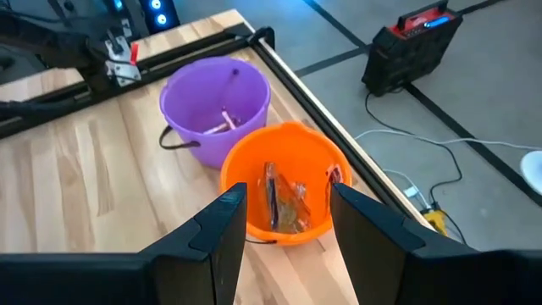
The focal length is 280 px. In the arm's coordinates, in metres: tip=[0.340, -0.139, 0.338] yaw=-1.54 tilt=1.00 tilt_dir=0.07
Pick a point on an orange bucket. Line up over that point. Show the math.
Orange bucket: pixel (286, 144)
Going straight down, the gripper lands: below the image
Offset right in the image ≈ 0.001 m
Offset up in the image ≈ 0.204 m
Image right, in the arm's axes = (cos(yaw), sin(yaw)) = (cos(-1.54), sin(-1.54)) = (0.031, -1.000)
Image up, in the arm's axes = (-sin(yaw), cos(yaw)) = (1.000, 0.031)
Move = offset right * image right + offset up * image up = 0.001 * (0.031, -1.000) + 0.204 * (1.000, 0.031) = (0.204, 0.005) m
Target = tip + move = (0.340, -0.139) + (0.204, 0.005) = (0.544, -0.134) m
Distance to move = sqrt(0.204^2 + 0.005^2) = 0.204 m
Already lined up (within 0.02 m)? 0.204 >= 0.02, so no
